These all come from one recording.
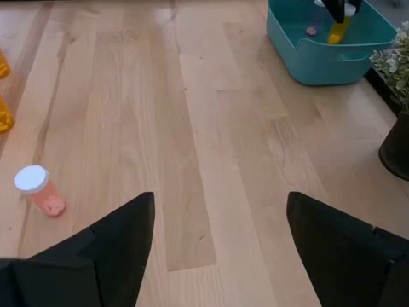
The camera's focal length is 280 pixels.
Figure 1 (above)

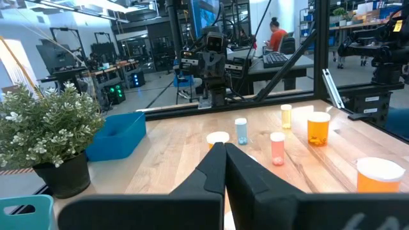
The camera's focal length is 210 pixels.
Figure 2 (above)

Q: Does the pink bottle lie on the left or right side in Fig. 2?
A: Right
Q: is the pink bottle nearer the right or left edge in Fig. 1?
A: Left
